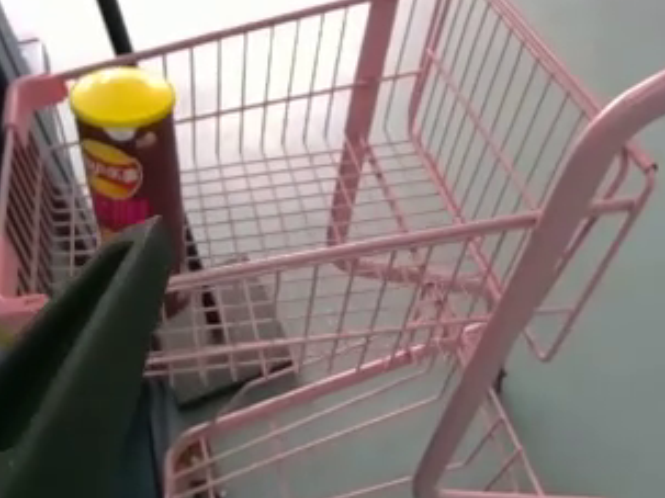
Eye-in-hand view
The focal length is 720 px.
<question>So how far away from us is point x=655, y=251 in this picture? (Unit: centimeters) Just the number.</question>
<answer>149.9</answer>
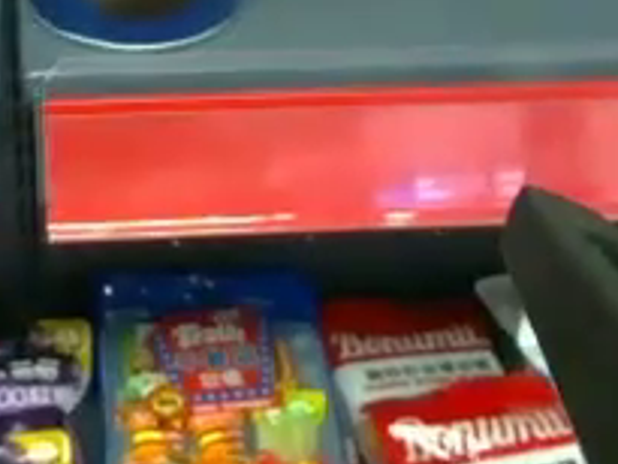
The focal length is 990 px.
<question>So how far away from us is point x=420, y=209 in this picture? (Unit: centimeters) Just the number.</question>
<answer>30.1</answer>
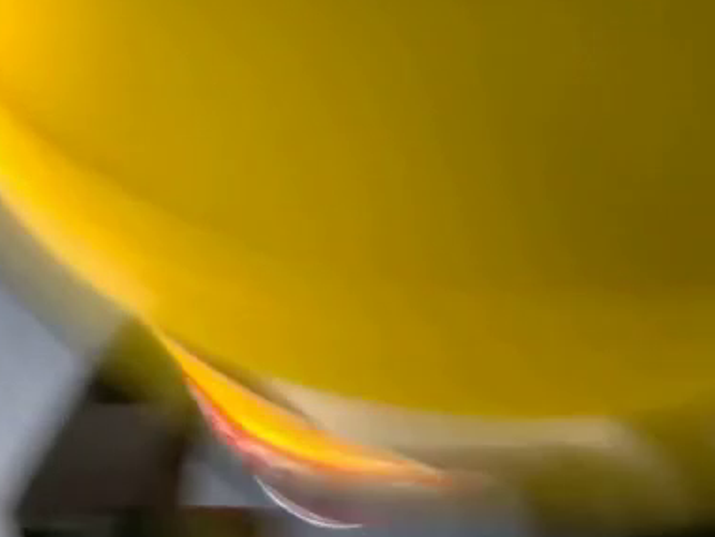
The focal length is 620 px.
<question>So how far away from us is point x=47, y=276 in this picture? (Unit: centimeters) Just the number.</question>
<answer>24.9</answer>
